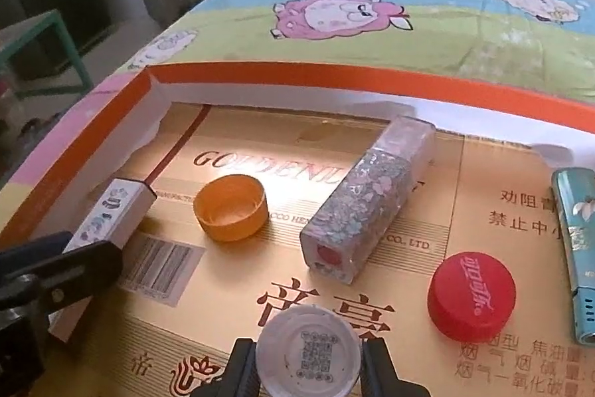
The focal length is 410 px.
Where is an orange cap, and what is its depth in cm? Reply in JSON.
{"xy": [230, 207], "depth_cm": 16.6}
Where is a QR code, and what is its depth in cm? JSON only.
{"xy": [315, 366], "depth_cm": 10.9}
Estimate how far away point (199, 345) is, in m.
0.141
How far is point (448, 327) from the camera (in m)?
0.127
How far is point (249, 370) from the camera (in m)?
0.098
